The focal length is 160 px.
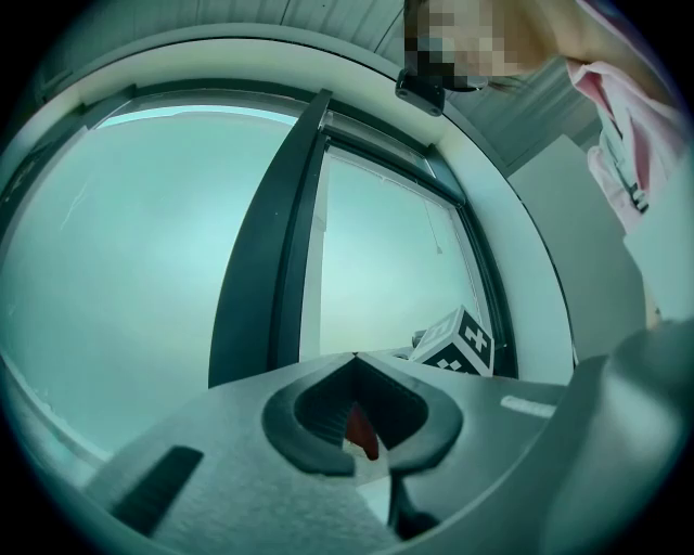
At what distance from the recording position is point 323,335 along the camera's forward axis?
346mm

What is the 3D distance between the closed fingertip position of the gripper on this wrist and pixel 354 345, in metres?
0.28

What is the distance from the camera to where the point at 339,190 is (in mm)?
525

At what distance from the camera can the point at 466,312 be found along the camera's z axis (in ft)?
0.54

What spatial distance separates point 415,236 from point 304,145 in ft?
1.62

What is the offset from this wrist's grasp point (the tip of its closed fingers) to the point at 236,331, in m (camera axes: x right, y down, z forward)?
(-0.157, 0.019, 0.075)

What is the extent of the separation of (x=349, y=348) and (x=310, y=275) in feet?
0.63

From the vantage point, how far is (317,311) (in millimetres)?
358

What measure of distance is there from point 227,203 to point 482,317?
1.02m

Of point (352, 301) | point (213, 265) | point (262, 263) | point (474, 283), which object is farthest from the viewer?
point (474, 283)

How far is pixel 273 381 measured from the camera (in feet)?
0.23

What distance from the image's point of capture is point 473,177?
764mm

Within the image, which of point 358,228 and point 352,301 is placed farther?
point 358,228

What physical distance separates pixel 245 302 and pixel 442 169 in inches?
52.62

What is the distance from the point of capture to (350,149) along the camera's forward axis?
1.739ft

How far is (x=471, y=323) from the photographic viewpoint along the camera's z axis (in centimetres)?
15.2

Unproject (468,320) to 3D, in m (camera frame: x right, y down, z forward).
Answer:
(0.130, 0.048, 0.154)

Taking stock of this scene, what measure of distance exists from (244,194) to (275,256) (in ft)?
0.87

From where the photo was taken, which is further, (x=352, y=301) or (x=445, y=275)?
(x=445, y=275)

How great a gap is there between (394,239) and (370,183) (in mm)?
265

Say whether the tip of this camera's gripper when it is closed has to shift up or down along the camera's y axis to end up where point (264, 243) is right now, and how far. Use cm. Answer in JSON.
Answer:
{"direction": "up", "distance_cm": 10.7}

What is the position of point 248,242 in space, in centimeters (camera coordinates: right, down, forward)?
(-16.0, -5.4, 23.2)

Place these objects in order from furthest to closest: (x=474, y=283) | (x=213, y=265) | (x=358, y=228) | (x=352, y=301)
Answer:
(x=474, y=283), (x=358, y=228), (x=352, y=301), (x=213, y=265)

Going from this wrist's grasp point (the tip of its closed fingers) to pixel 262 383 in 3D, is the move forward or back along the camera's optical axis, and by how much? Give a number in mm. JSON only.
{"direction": "back", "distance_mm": 44}

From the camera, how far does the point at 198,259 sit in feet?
0.89

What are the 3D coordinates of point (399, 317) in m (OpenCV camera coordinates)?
(0.138, 0.114, 0.443)

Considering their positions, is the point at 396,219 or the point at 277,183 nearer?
the point at 277,183
